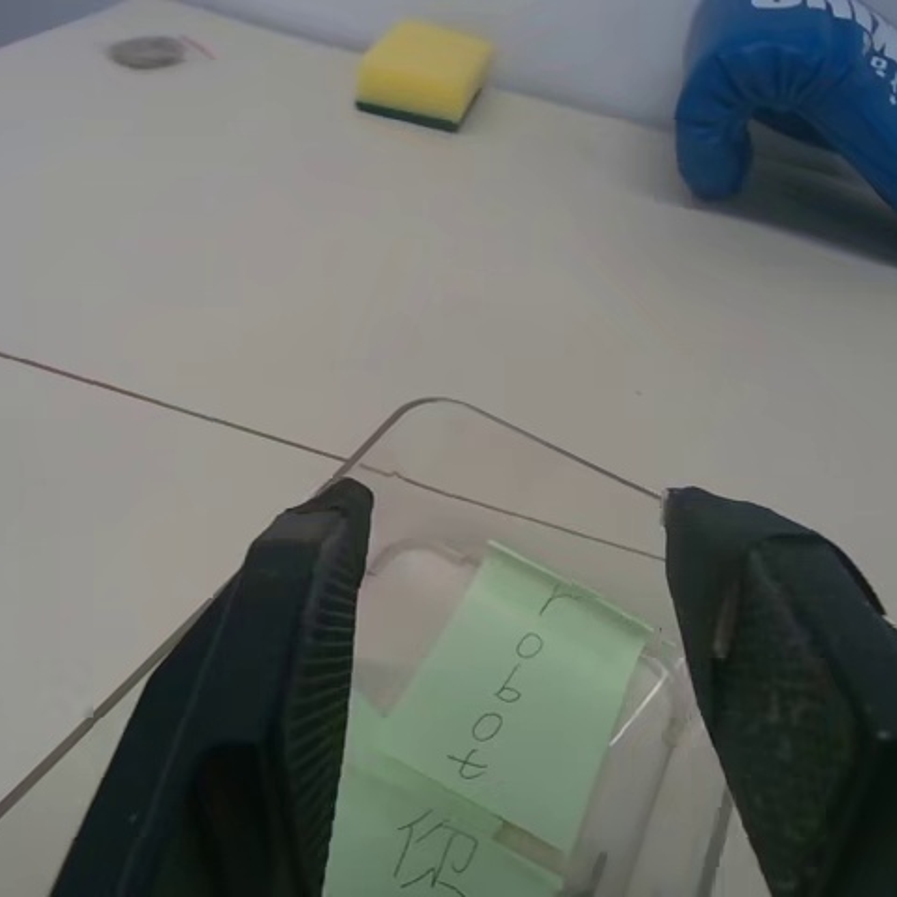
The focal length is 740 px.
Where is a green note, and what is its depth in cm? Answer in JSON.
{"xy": [509, 711], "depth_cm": 18.4}
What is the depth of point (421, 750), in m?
0.17
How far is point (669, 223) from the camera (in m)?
0.43
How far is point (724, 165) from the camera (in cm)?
41.4
